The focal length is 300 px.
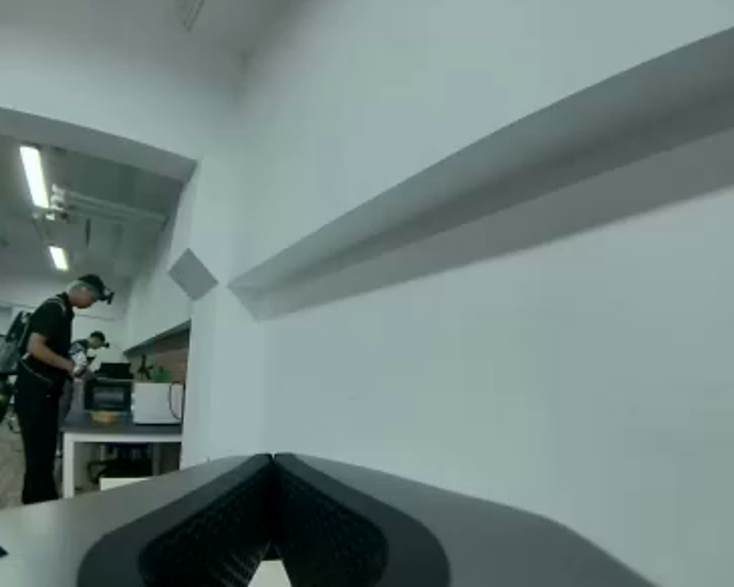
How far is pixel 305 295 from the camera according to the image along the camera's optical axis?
105.8 centimetres

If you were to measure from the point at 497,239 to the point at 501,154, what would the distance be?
17.0 centimetres

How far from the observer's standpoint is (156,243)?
3295 mm

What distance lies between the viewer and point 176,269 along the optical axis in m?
1.276

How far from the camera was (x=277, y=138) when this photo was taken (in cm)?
110.5

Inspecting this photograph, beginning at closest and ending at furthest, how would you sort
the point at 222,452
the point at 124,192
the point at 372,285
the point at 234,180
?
the point at 372,285 < the point at 222,452 < the point at 234,180 < the point at 124,192

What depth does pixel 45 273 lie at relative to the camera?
3.476m

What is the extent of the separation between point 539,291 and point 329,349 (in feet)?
1.923

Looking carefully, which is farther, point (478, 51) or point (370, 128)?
point (370, 128)

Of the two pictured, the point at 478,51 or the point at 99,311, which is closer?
the point at 478,51

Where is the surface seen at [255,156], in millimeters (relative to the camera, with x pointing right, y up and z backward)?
(-479, 631, -1244)

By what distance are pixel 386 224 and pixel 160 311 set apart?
98.23 inches

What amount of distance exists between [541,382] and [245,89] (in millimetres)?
2087

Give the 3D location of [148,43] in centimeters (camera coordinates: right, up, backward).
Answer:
(-113.8, 148.7, -115.6)

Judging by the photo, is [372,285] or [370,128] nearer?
[370,128]

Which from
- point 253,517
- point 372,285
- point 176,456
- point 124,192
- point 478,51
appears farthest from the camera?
point 124,192

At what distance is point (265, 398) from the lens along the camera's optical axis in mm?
1106

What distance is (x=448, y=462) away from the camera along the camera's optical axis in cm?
60.5

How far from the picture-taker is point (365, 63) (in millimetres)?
791

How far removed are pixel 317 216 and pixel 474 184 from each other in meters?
0.403

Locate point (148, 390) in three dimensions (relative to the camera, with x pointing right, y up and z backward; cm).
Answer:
(-125.2, -58.2, -142.0)

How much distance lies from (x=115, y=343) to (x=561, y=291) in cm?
682.2

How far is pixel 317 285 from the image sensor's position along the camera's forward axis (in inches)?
40.36
